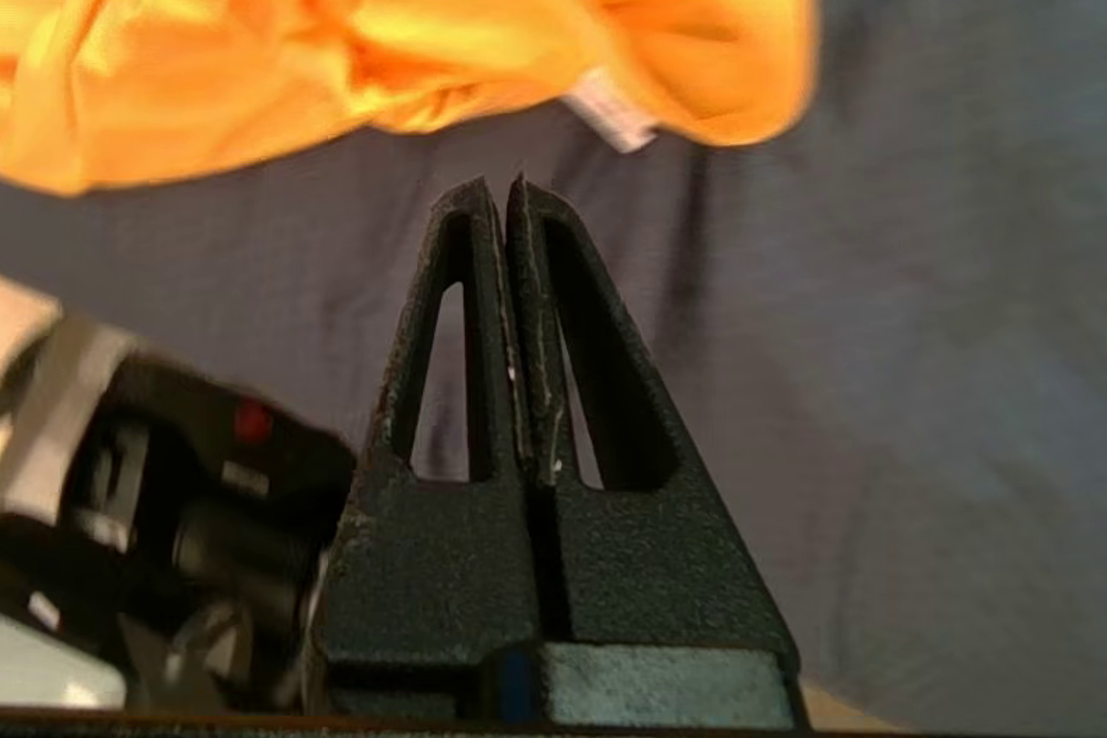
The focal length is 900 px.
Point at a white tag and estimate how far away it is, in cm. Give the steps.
Pixel: (593, 98)
Opposite edges: (579, 80), (646, 144)
Size in pixels = √((646 - 579)² + (144 - 80)²) = 93 px
Real size ≈ 2.9 cm
Distance = focal length × real size / size in pixels = 900 × 2.9 / 93 = 28.1 cm
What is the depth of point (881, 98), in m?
0.258
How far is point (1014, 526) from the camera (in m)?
0.246
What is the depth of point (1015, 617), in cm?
24.7
